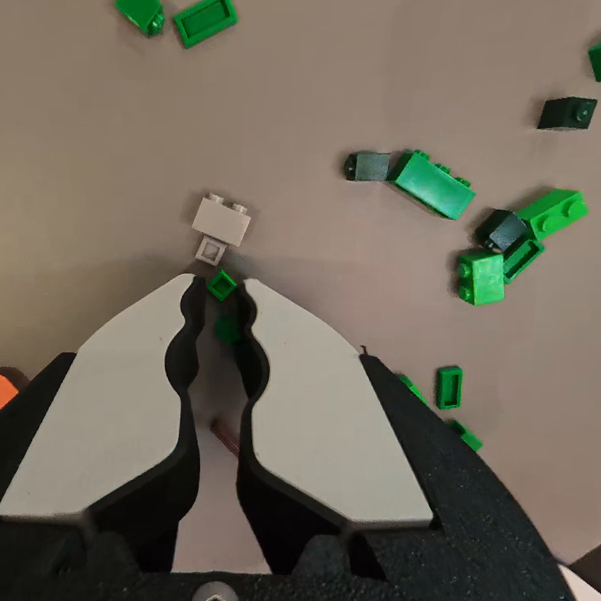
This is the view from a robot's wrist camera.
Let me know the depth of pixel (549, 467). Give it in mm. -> 195 millimetres.
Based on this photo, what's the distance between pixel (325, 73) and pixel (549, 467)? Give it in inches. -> 6.9 inches.
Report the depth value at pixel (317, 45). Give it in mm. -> 128 millimetres.
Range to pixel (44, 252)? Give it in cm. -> 12.7 centimetres.
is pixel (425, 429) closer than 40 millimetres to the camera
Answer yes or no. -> No.
